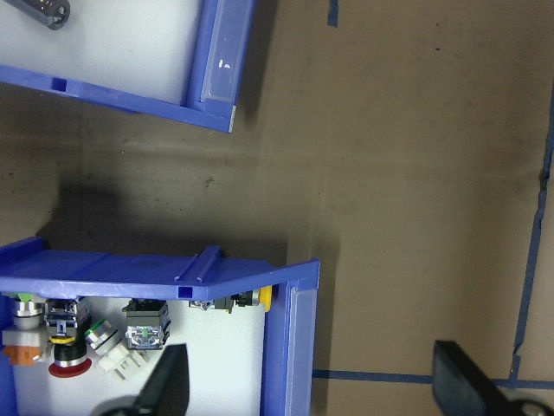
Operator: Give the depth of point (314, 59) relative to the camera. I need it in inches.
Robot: approximately 16.0 inches
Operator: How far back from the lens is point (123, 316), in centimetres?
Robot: approximately 40.7 centimetres
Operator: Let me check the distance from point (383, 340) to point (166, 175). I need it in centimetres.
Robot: approximately 29.9 centimetres
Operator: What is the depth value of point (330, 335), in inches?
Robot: approximately 17.6 inches
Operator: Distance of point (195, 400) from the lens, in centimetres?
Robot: approximately 43.8 centimetres
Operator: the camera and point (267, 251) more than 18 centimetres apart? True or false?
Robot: true
